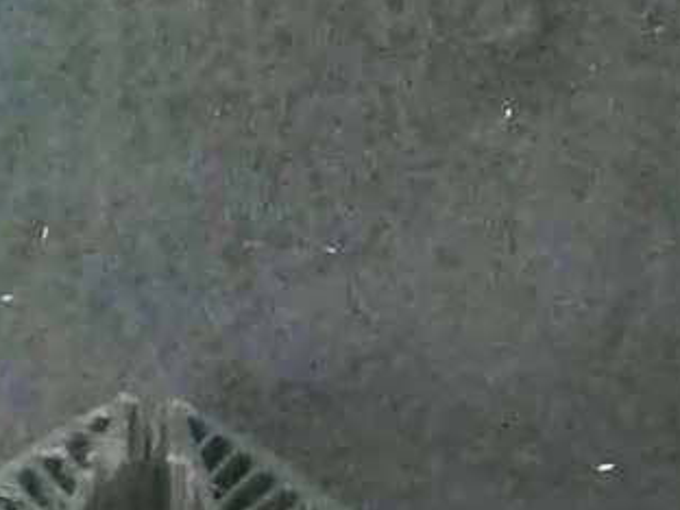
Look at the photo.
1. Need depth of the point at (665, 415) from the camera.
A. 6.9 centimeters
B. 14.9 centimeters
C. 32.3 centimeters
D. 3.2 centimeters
B
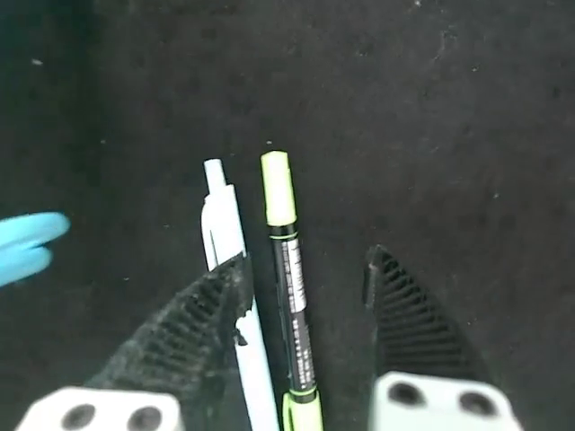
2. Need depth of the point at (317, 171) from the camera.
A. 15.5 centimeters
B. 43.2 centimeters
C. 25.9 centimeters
A
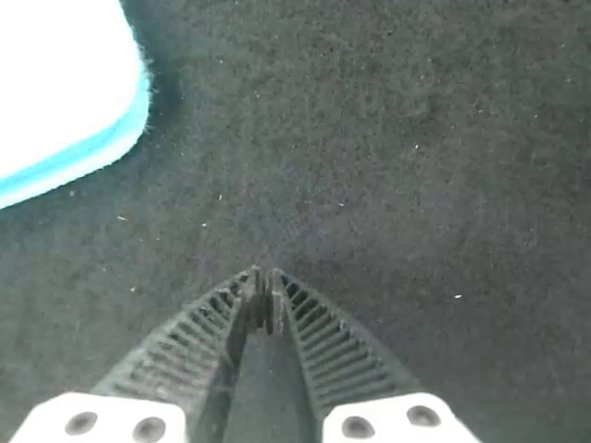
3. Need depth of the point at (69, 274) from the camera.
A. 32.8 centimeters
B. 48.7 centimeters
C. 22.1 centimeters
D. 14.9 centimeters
D
